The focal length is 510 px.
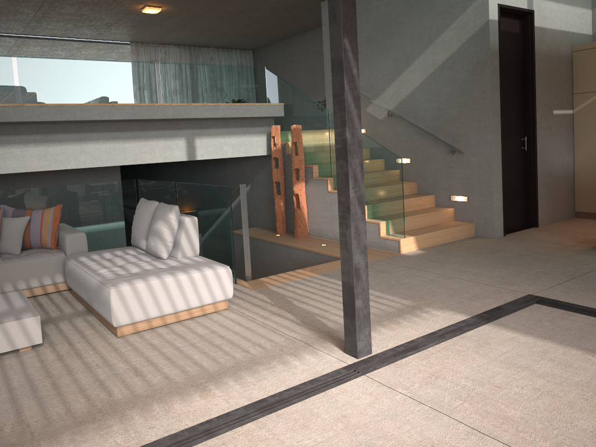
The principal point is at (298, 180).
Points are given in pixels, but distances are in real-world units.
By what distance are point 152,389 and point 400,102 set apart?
582 centimetres

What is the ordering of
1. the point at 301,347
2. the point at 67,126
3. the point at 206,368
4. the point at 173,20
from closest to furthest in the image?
the point at 206,368
the point at 301,347
the point at 67,126
the point at 173,20

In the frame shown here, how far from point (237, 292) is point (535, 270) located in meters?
2.88

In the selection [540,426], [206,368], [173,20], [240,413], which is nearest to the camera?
[540,426]

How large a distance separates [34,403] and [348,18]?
2866 mm

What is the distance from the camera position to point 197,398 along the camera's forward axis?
2.83 m

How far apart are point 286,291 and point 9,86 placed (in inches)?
155

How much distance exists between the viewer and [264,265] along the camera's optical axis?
7549mm

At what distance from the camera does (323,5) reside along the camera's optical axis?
896 cm

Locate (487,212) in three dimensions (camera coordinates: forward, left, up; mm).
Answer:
(6674, -2458, -420)

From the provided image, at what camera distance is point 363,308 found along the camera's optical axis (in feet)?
10.6

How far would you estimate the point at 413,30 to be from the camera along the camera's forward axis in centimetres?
740

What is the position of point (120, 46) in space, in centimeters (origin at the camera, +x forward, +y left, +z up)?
(1441, 498, 374)

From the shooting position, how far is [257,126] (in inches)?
308

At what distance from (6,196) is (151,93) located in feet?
7.17

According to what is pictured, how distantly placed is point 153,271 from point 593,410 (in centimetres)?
308

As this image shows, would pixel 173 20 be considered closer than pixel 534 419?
No

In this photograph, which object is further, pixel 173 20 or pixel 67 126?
pixel 173 20

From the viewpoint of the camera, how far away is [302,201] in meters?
7.34

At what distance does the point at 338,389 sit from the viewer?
2.90 m

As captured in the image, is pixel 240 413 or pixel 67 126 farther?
pixel 67 126

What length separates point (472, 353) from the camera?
3264mm

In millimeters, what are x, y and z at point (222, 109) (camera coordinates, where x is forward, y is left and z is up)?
(7148, 1056, 989)
